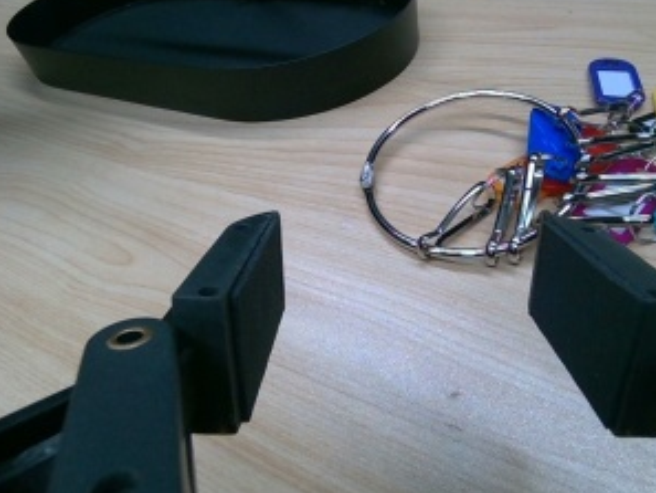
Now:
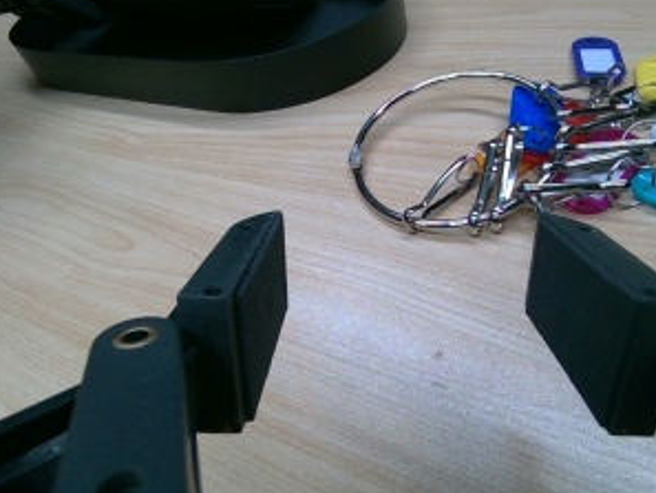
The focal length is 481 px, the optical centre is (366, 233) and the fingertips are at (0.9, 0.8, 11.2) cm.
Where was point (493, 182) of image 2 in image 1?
[512, 211]
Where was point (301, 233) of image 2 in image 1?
[309, 255]
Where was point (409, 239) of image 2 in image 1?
[423, 267]
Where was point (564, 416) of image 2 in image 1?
[588, 469]
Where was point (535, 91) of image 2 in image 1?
[554, 115]
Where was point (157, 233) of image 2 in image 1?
[159, 247]
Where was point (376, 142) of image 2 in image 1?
[387, 160]
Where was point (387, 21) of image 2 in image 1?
[402, 31]
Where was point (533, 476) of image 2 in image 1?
out of view
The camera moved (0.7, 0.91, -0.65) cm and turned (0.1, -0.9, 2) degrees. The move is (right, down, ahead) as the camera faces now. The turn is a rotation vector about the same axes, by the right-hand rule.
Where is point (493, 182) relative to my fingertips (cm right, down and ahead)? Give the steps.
Same point in image 1: (512, 211)
Lens distortion: small
With the camera's turn undone = (512, 211) rotated by (-0.1, 0.9, -2) degrees = (519, 206)
Shift in x = 519 − 493 = 26 px
Pixels from centre = 519 − 366 = 153 px
Depth = (focal length × move right − pixels from centre × move ahead) ÷ shift = (481 × 0.7 − 153 × (-0.65)) ÷ 26 = (336.7 − (-99.45)) ÷ 26 = 436.15 ÷ 26 = 16.8 cm
Right of the camera = (x − centre x) × depth ÷ focal length = (493 − 366) × 16.8 ÷ 481 = 4.4 cm
Down from the camera = (y − centre y) × depth ÷ focal length = (182 − 233) × 16.8 ÷ 481 = -1.8 cm
From the fingertips = (right, down, depth) − fingertips = (4.4, -1.8, 16.8) − (0.9, 0.8, 11.2) = (3.5, -2.6, 5.6) cm
Would closing now pinch that exact spot? no
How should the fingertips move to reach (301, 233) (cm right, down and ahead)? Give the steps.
Same point in image 1: (309, 255)
Lens distortion: small
With the camera's turn undone = (309, 255) rotated by (-0.1, 0.9, -2) degrees = (317, 258)
Shift in y = 258 − 233 = 25 px
Pixels from centre = 258 − 233 = 25 px
Depth = (focal length × move down − pixels from centre × move ahead) ÷ shift = (481 × 0.91 − 25 × (-0.65)) ÷ 25 = (437.71 − (-16.25)) ÷ 25 = 453.96 ÷ 25 = 18.2 cm
Right of the camera = (x − centre x) × depth ÷ focal length = (301 − 366) × 18.2 ÷ 481 = -2.5 cm
Down from the camera = (y − centre y) × depth ÷ focal length = (233 − 233) × 18.2 ÷ 481 = 0.0 cm
From the fingertips = (right, down, depth) − fingertips = (-2.5, 0.0, 18.2) − (0.9, 0.8, 11.2) = (-3.4, -0.8, 7.0) cm
Would closing now pinch that exact spot? no
